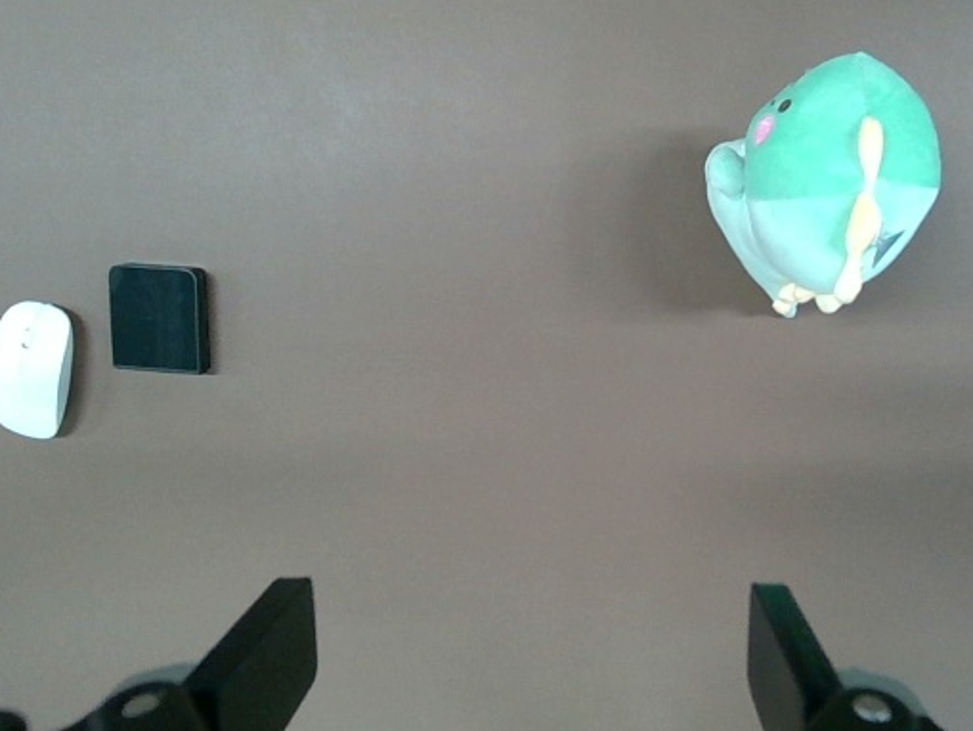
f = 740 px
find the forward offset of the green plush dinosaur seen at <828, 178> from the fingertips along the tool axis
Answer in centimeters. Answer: 22.8cm ahead.
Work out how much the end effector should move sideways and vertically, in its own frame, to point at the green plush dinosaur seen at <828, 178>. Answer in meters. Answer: Move 0.136m right and 0.113m up.
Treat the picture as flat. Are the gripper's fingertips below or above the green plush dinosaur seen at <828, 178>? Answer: In the picture, the gripper's fingertips are below the green plush dinosaur seen at <828, 178>.
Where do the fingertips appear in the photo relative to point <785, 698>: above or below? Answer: The fingertips appear above point <785, 698> in the photo.
